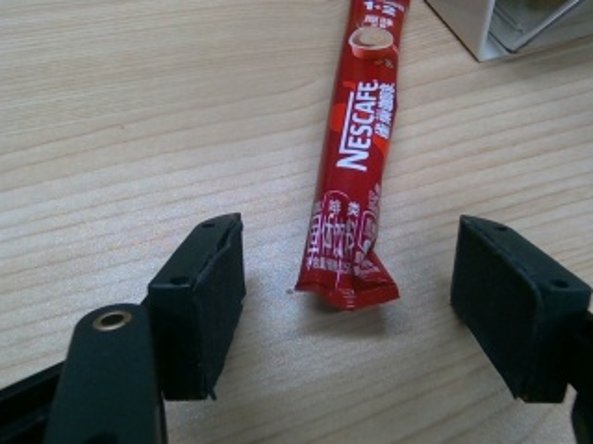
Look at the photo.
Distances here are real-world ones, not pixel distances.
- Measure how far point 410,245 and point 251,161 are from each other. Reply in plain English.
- Point 410,245 and point 251,161 sit about 5.8 centimetres from each other.
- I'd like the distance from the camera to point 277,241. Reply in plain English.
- Point 277,241 lies at roughly 11.9 centimetres from the camera.
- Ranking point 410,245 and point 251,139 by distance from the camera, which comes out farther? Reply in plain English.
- Of point 410,245 and point 251,139, the more distant from the viewpoint is point 251,139.
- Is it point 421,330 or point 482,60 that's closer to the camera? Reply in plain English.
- Of point 421,330 and point 482,60, nearest the camera position is point 421,330.
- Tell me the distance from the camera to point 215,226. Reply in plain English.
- Point 215,226 has a depth from the camera of 8.9 centimetres.
